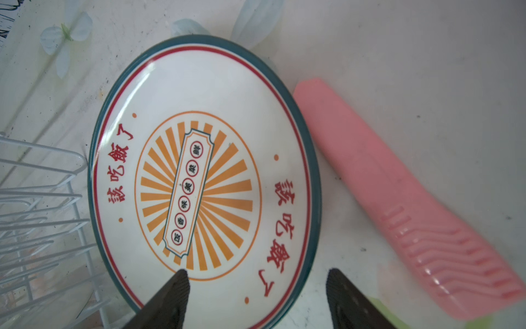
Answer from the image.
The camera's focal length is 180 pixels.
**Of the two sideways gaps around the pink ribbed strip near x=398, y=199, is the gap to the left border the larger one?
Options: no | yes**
yes

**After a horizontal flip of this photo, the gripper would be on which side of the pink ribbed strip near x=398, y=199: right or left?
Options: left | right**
right

